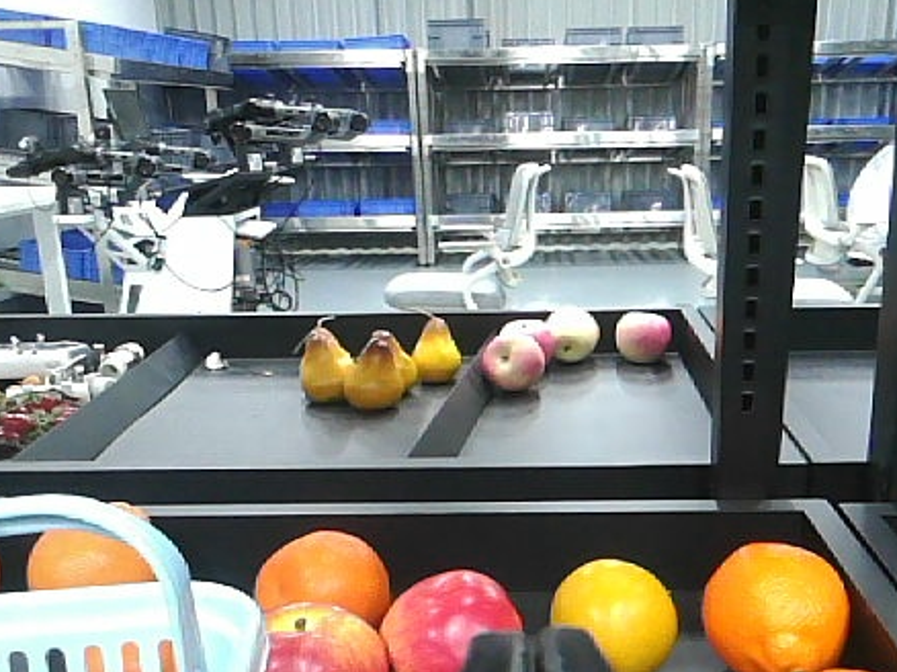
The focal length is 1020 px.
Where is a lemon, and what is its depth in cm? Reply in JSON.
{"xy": [607, 597], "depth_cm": 64.5}
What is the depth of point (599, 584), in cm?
65.2
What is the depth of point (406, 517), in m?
0.793
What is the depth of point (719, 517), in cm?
78.9
